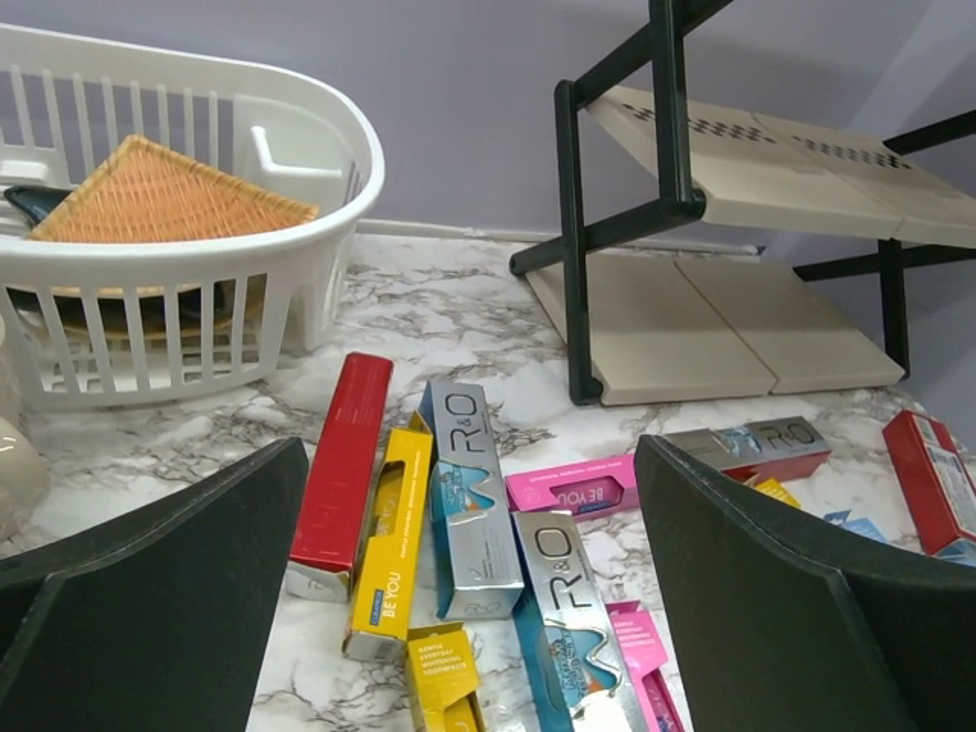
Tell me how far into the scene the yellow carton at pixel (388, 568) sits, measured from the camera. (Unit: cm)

Its depth is about 37.3 centimetres.

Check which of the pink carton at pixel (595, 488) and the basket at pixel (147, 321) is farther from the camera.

The farther one is the pink carton.

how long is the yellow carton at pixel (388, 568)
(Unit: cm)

My estimate is 16.0 centimetres.

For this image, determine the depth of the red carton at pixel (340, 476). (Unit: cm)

Roughly 39.9 centimetres.

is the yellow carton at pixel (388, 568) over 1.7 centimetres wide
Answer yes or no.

yes

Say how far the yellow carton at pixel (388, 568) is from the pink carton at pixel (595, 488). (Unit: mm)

That's roughly 185 millimetres.

